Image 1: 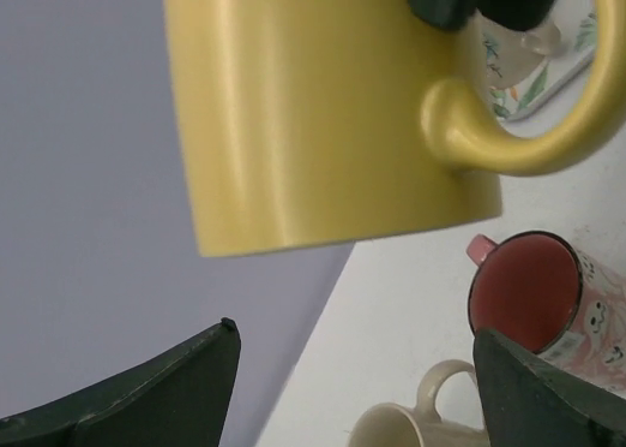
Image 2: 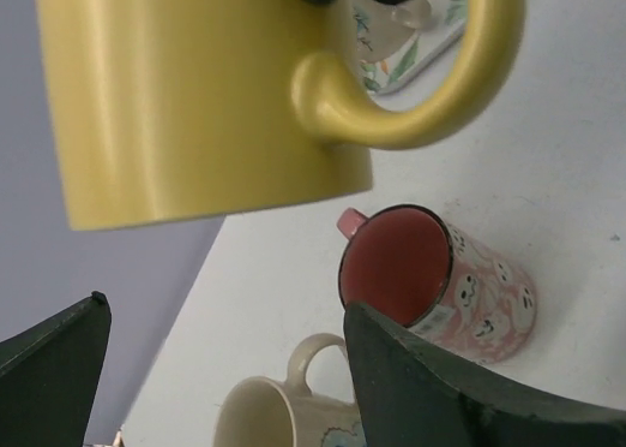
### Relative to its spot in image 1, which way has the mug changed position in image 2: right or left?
Left

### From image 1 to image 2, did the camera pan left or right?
Right

